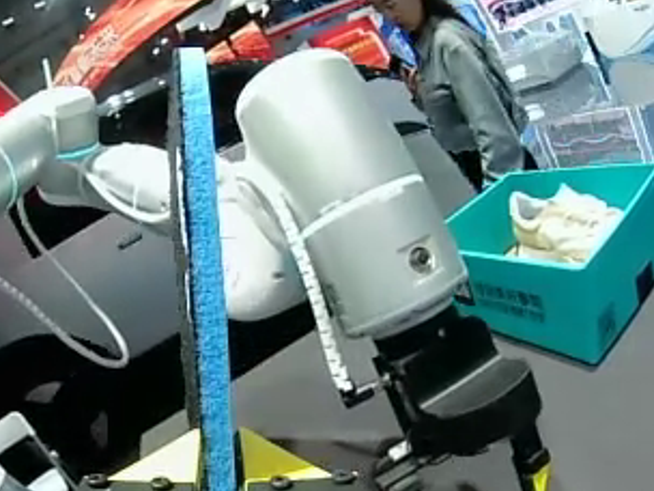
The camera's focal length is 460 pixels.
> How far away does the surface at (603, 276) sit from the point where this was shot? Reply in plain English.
1.6 feet or so.
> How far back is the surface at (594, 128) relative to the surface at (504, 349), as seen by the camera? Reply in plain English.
Looks like 12.7 feet.
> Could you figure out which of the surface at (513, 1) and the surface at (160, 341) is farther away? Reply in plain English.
The farther one is the surface at (513, 1).
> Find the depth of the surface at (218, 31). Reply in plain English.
Somewhere near 20.2 feet.
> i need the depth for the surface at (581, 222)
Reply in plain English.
It's 2.1 feet away.
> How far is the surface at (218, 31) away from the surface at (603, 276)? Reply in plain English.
Roughly 22.2 feet in a straight line.
